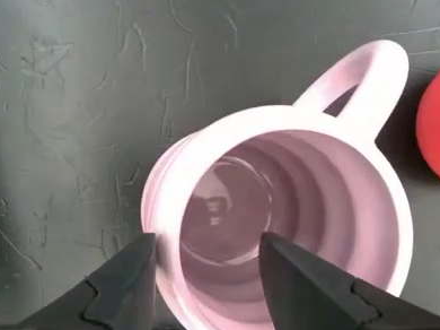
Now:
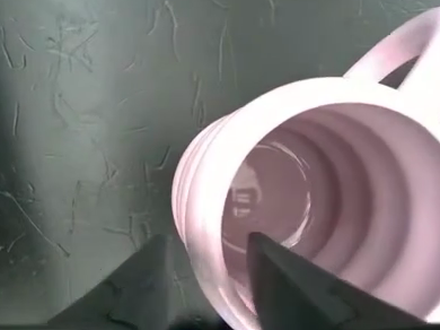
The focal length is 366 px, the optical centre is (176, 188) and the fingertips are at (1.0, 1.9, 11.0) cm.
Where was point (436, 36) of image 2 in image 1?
[370, 69]
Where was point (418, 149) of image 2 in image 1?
[358, 170]
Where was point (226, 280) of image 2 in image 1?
[187, 291]
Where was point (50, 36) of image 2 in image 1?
[23, 56]
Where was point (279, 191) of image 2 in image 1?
[244, 204]
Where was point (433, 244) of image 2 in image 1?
[374, 252]
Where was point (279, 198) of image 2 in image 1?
[244, 210]
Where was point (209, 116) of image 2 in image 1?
[177, 134]
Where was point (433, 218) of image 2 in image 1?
[374, 229]
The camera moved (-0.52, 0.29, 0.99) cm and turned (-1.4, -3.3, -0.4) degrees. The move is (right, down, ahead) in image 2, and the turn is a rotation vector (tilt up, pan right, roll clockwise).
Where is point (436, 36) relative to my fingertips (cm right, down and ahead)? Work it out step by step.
In image 1: (370, 69)
Lens distortion: small
Corrected for the turn = (370, 69) rotated by (1.4, 3.3, 0.4) degrees = (401, 56)
Shift in x = 401 - 436 = -35 px
Pixels from centre = 401 - 176 = 225 px
Depth = (focal length * move right - pixels from centre * move ahead) / shift = (366 * (-0.52) - 225 * 0.99) / (-35) = (-190.32 - 222.75) / (-35) = -413.07 / (-35) = 11.8 cm
Right of the camera = (x - centre x) * depth / focal length = (436 - 176) * 11.8 / 366 = 8.4 cm
Down from the camera = (y - centre y) * depth / focal length = (36 - 188) * 11.8 / 366 = -4.9 cm
From the fingertips = (right, down, depth) - fingertips = (8.4, -4.9, 11.8) - (1.0, 1.9, 11.0) = (7.4, -6.8, 0.8) cm
Between the fingers? no
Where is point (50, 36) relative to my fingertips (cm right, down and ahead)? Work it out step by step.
In image 1: (23, 56)
Lens distortion: small
Corrected for the turn = (23, 56) rotated by (1.4, 3.3, 0.4) degrees = (47, 48)
Shift in y = 48 - 36 = 12 px
Pixels from centre = 48 - 188 = -140 px
Depth = (focal length * move down - pixels from centre * move ahead) / shift = (366 * 0.29 - (-140) * 0.99) / 12 = (106.14 - (-138.6)) / 12 = 244.74 / 12 = 20.4 cm
Right of the camera = (x - centre x) * depth / focal length = (50 - 176) * 20.4 / 366 = -7.0 cm
Down from the camera = (y - centre y) * depth / focal length = (36 - 188) * 20.4 / 366 = -8.5 cm
From the fingertips = (right, down, depth) - fingertips = (-7.0, -8.5, 20.4) - (1.0, 1.9, 11.0) = (-8.0, -10.4, 9.4) cm
Between the fingers? no
